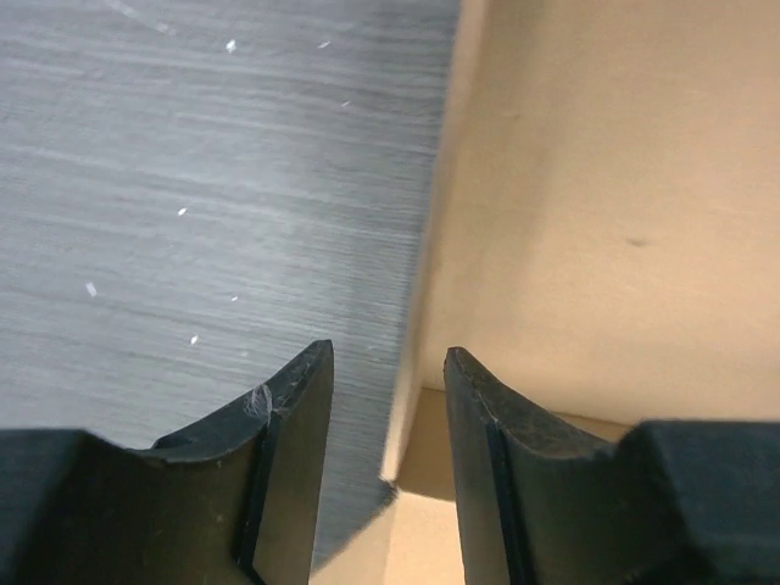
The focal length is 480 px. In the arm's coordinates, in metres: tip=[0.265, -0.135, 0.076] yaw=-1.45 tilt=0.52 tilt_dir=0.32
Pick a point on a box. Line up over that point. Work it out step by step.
Box: at (600, 261)
Going straight down, the gripper lands at: (401, 279)
Error right in the image: about 0.081 m
Error up in the image: about 0.013 m
Image right, in the arm's axes = (cos(yaw), sin(yaw)) = (cos(-1.45), sin(-1.45)) = (0.121, -0.993)
Image up, in the arm's axes = (-sin(yaw), cos(yaw)) = (0.993, 0.121)
Move = error right * image right + error up * image up = 0.081 * (0.121, -0.993) + 0.013 * (0.993, 0.121) = (0.023, -0.079) m
New position = tip + move = (0.265, -0.135) + (0.023, -0.079) = (0.288, -0.214) m
Length of the move = sqrt(0.023^2 + (-0.079)^2) = 0.082 m
Lined up before the move (within 0.02 m)? 0.082 >= 0.02, so no
